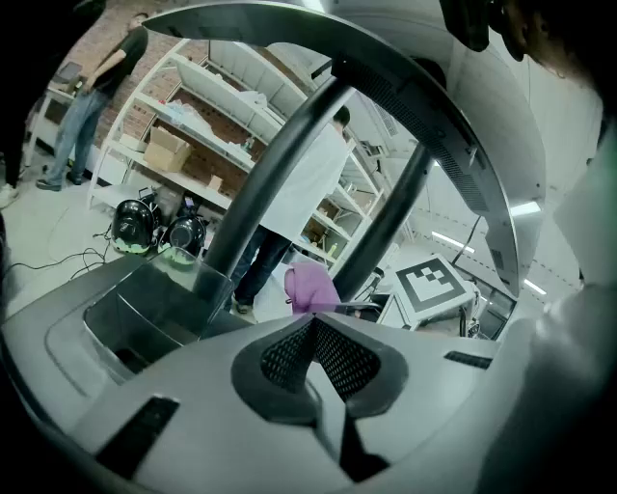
Operator: distance from camera to the spot at (x=396, y=272)? Give it in metres. Format: JSON
Robot: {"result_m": 0.14}
Operator: I want to know how far the spot at (x=339, y=278) is from the camera. Give it in metres. Format: JSON
Robot: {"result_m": 0.25}
Operator: Which one is farther, camera-wise: the spot at (x=217, y=221) or the spot at (x=405, y=247)? Format: JSON
Robot: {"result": "spot at (x=405, y=247)"}
Operator: Could you estimate how far the spot at (x=305, y=181) is from the camera? Give it in metres. Format: JSON
Robot: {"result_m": 0.74}
Operator: Which would the camera see as farther away: the spot at (x=334, y=201) or the spot at (x=436, y=216)? Format: JSON
Robot: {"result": "spot at (x=436, y=216)"}
